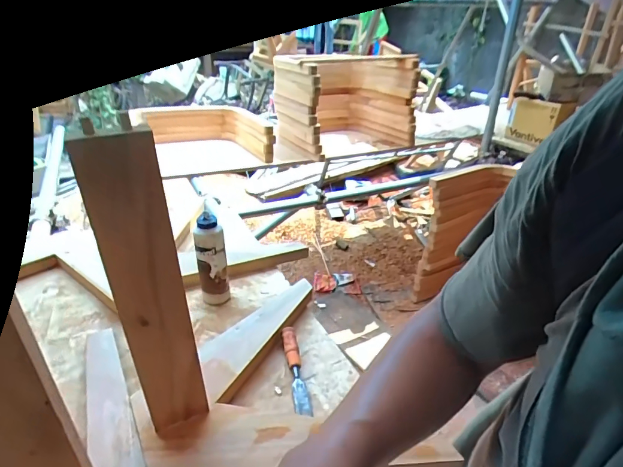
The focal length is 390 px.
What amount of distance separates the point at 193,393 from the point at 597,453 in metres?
0.490

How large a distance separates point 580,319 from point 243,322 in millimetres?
620

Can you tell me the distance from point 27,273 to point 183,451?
576mm

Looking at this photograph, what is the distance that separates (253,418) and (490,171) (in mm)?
1783

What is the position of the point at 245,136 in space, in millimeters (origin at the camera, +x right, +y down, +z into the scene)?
(-275, -408, 1653)

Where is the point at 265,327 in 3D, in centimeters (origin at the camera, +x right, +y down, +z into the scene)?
(-8.7, 17.8, 74.7)

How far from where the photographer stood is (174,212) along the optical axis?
147.8 cm

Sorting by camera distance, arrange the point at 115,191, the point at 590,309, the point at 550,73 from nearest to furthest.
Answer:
the point at 590,309
the point at 115,191
the point at 550,73

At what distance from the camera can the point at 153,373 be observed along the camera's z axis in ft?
1.629

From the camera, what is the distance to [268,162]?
1606 mm

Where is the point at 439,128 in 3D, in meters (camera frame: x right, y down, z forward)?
(0.687, -0.565, 2.117)

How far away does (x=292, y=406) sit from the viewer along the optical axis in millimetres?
632

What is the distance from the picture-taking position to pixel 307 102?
1.443m

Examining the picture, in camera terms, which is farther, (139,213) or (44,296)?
(44,296)

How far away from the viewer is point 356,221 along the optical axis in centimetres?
275.5

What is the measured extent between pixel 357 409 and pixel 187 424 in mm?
352

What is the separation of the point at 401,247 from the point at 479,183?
2.534ft

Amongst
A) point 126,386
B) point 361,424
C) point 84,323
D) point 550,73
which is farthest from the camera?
point 550,73

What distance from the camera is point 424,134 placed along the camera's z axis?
6.480 ft

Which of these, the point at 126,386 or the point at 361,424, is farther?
the point at 126,386

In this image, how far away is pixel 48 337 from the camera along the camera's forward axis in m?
0.728

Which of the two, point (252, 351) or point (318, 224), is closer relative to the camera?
point (252, 351)

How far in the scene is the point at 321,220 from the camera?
262.5 cm
